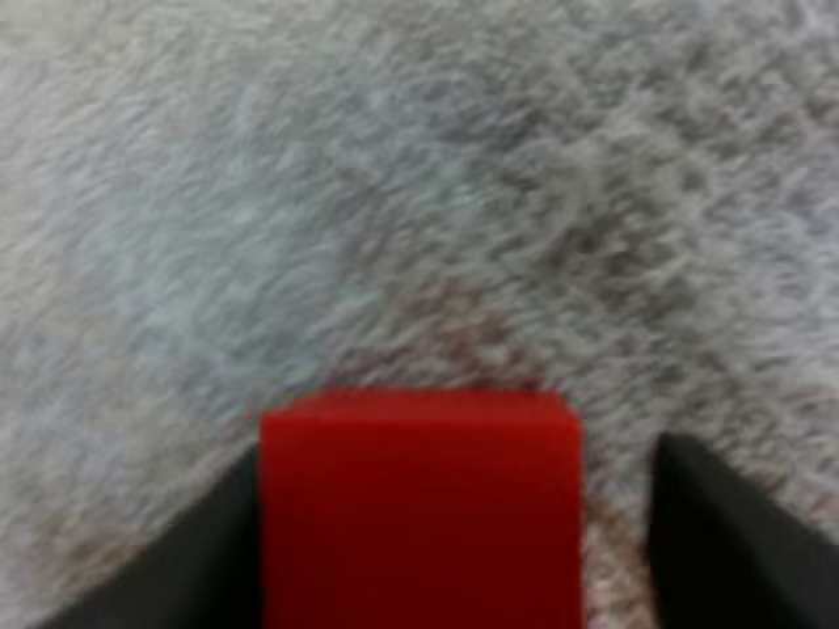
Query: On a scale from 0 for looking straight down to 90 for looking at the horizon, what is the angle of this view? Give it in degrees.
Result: roughly 6°
